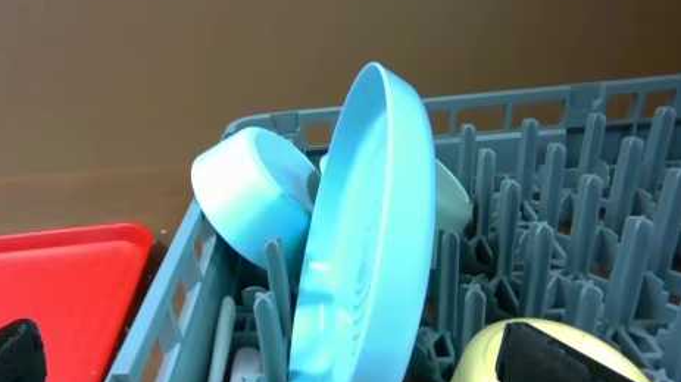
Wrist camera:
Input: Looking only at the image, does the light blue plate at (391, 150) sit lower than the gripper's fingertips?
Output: No.
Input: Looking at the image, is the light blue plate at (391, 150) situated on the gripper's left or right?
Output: I'm going with right.
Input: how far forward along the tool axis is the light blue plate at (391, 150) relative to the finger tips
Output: The light blue plate at (391, 150) is 0.075 m ahead.
